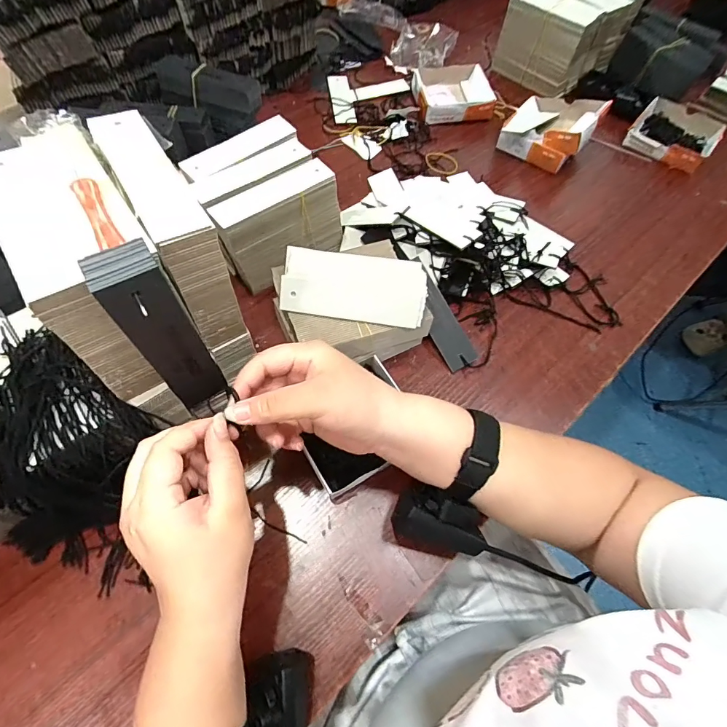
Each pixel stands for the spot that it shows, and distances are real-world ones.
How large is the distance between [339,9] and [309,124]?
31.9 centimetres

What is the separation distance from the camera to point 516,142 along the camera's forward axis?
61.2 cm

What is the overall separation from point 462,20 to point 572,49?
1.172 ft

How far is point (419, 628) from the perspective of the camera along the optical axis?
0.440 metres

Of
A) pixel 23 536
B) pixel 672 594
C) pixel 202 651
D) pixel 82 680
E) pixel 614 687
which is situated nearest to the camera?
pixel 614 687

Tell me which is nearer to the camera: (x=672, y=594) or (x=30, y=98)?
(x=672, y=594)

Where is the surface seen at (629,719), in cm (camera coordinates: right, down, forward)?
(12.3, 16.4, 19.0)

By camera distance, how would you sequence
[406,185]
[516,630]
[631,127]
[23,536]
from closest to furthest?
1. [23,536]
2. [516,630]
3. [406,185]
4. [631,127]

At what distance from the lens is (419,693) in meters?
0.351

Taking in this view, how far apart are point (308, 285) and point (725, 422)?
1326 mm

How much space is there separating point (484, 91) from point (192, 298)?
65.0cm

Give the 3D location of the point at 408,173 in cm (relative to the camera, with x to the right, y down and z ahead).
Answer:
(6.5, -27.8, 60.0)

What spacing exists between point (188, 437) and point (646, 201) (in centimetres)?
70.5

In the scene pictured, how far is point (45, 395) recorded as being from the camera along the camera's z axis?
27.6 centimetres

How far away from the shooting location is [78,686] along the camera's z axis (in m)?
0.297

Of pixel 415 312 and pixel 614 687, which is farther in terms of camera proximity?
pixel 415 312

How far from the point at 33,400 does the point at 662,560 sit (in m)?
0.426

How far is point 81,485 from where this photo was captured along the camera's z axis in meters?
0.281

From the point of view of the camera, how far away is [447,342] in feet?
1.432

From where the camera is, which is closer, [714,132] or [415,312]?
[415,312]

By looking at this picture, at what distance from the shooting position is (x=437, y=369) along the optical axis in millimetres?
440

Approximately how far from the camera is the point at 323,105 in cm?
65.9

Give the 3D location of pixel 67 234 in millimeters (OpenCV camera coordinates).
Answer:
(-160, -70, 222)
